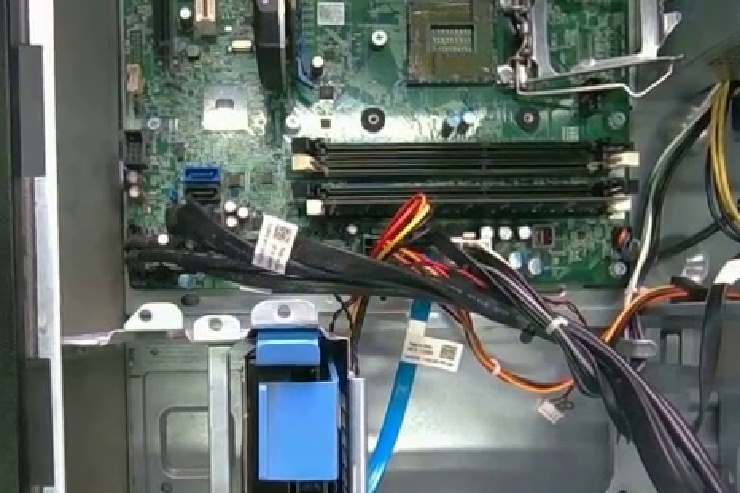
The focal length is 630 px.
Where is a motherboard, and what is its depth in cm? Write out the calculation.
Pixel: (312, 88)
Edges: (123, 117), (627, 117)
Span in pixels = 627 - 123 = 504 px
Real span ≈ 24.2 cm
Distance = focal length · real span / span in pixels = 630 · 24.2 / 504 = 30.2 cm
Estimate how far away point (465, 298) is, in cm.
24.8
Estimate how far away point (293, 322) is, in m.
0.16
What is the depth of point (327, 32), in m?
0.30
